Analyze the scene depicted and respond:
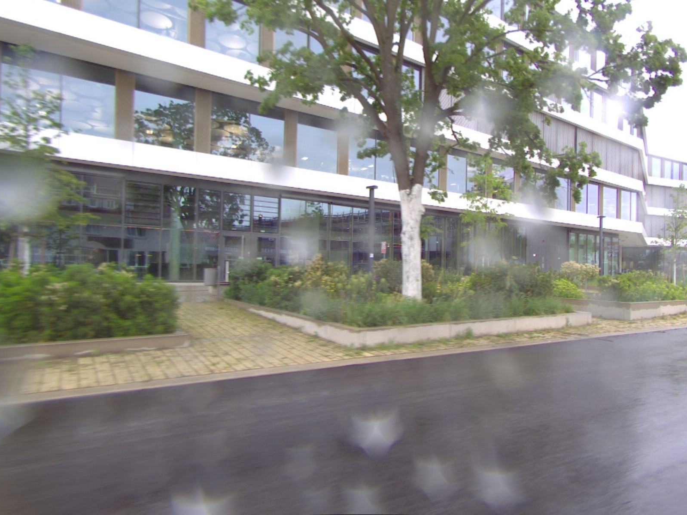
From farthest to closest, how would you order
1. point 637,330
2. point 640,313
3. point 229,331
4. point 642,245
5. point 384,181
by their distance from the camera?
point 642,245
point 384,181
point 640,313
point 637,330
point 229,331

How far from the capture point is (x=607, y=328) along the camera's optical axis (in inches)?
374

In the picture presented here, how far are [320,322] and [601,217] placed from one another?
40584 mm

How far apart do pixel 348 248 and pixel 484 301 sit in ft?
57.1

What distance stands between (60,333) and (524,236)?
1401 inches

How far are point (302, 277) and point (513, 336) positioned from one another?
581cm

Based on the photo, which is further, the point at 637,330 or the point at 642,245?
the point at 642,245

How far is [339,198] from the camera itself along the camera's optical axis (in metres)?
26.0

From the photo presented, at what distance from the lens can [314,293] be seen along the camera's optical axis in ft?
33.1

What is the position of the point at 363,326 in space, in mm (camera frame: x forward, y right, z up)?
(7292, 355, -1147)

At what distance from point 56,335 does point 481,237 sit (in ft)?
57.4

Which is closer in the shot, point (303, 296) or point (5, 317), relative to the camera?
point (5, 317)

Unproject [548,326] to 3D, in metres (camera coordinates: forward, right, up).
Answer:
(9.51, 4.72, -1.54)

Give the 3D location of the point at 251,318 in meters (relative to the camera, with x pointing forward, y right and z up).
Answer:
(9.43, -2.01, -1.30)

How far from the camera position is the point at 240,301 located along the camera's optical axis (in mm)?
11954

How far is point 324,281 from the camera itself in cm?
1156

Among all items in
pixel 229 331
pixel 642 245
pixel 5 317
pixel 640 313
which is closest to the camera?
pixel 5 317

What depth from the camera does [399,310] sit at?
7.69m

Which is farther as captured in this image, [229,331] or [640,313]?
[640,313]

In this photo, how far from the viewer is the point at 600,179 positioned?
1559 inches

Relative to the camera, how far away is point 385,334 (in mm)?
7295

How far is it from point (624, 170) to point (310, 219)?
32.9m

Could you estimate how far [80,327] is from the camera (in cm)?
657
